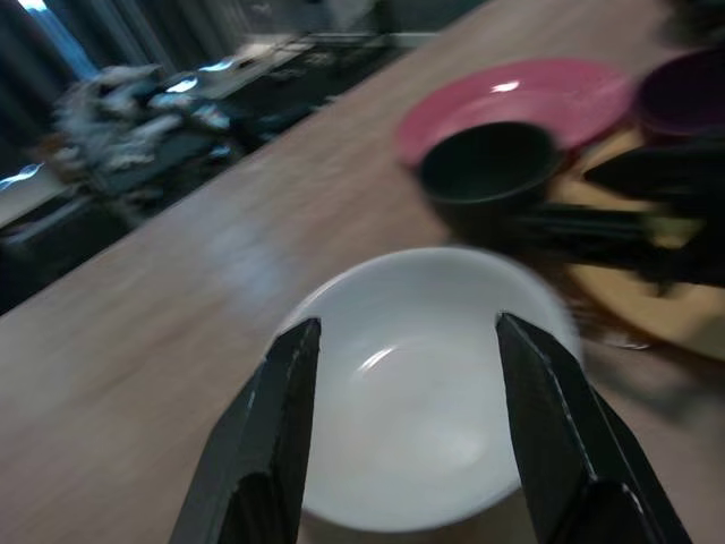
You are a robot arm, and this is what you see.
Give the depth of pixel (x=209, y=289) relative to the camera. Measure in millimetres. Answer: ~401 millimetres
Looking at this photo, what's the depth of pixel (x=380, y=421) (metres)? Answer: ~0.248 metres
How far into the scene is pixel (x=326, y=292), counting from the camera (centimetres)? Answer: ~27.0 centimetres
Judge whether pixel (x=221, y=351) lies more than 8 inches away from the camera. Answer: yes
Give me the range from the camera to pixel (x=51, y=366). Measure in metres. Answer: ~0.390 metres
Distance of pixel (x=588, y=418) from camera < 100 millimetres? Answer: yes
